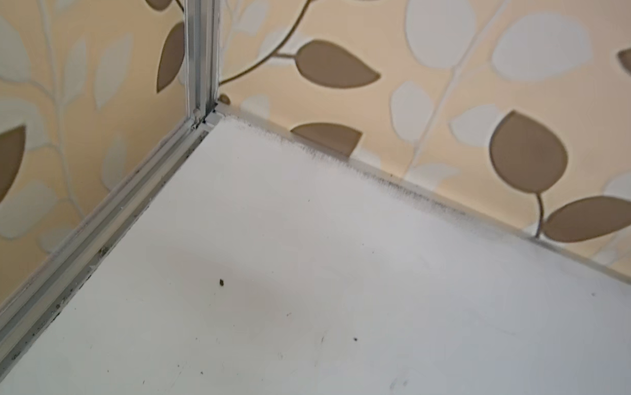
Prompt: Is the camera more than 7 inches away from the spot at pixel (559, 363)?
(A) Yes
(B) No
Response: (A)

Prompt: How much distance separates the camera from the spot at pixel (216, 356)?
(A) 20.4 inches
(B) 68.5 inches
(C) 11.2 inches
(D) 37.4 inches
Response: (C)

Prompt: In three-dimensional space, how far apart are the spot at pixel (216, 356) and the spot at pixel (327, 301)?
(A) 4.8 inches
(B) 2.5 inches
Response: (A)

